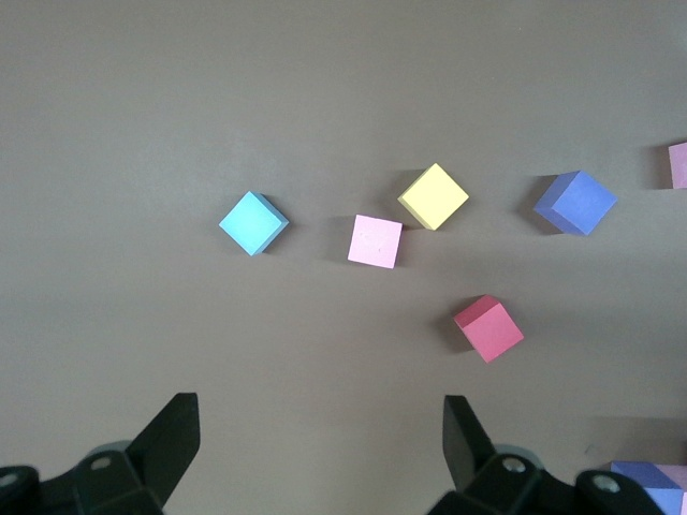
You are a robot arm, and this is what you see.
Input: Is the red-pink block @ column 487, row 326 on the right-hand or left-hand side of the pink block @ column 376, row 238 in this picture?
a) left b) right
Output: b)
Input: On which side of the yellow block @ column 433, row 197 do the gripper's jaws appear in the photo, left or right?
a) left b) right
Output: a)
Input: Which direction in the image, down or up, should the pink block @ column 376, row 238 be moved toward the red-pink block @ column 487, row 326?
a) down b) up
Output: a)
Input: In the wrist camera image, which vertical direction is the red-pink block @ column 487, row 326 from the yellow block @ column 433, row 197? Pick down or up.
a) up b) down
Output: b)
